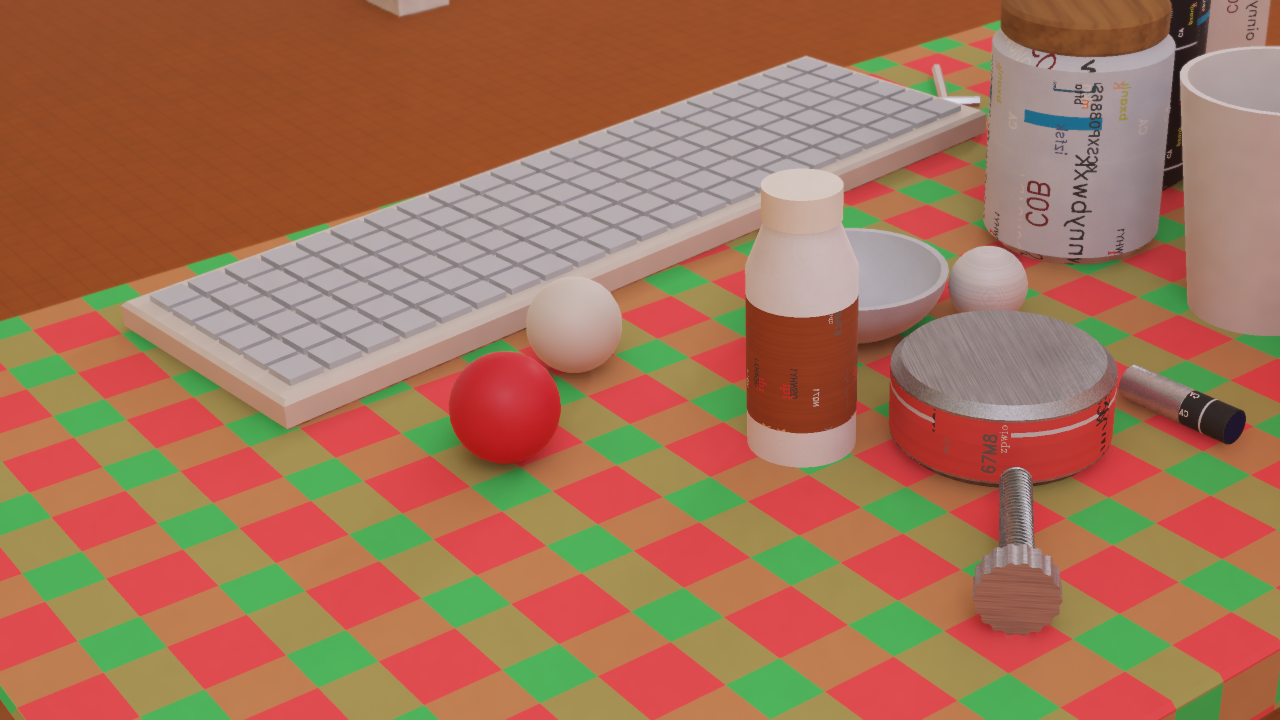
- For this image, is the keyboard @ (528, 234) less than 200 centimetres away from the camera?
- yes
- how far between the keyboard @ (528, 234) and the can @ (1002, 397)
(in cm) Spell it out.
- twenty-seven centimetres
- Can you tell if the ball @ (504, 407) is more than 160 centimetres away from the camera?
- no
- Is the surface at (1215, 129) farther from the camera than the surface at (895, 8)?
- no
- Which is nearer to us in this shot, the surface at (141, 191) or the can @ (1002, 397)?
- the can @ (1002, 397)
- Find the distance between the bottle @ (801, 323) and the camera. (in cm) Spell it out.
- seventy-two centimetres
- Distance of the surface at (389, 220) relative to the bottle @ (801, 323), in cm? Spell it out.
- twenty-eight centimetres
